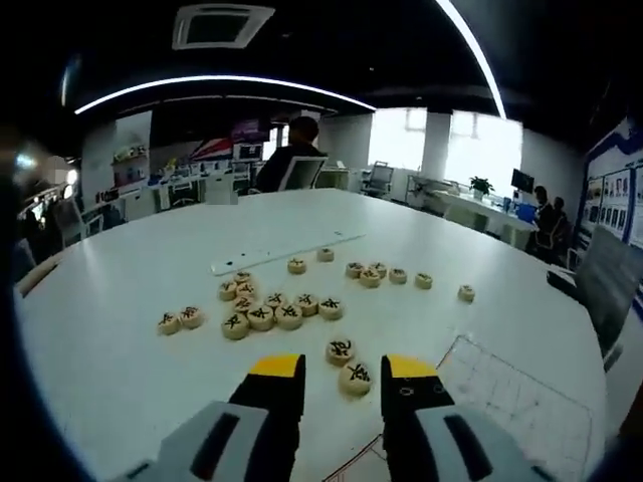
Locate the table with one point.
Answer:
(111, 301)

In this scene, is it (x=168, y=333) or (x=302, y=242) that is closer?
(x=168, y=333)

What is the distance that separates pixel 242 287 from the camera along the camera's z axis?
0.229 m

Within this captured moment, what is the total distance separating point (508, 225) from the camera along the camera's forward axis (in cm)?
144.2

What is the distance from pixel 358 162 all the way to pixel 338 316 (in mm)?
5884

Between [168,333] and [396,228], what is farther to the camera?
[396,228]

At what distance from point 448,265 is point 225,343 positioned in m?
0.367

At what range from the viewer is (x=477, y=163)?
333.0cm

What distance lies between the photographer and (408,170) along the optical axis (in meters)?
4.425

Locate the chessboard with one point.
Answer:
(512,402)

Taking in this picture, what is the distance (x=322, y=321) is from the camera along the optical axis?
8.33 inches

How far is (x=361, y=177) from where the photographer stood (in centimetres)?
402.3

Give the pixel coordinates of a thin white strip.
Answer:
[286,253]

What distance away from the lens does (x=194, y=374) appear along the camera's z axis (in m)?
0.130

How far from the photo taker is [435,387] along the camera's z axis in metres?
0.072

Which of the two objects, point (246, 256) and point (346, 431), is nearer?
point (346, 431)

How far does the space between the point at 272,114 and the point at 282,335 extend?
6.509 metres

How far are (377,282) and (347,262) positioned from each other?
0.238 feet

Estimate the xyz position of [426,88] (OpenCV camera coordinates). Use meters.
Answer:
(1.819, -3.444, 2.946)

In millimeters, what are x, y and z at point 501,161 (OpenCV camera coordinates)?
(3304, -1967, 2926)
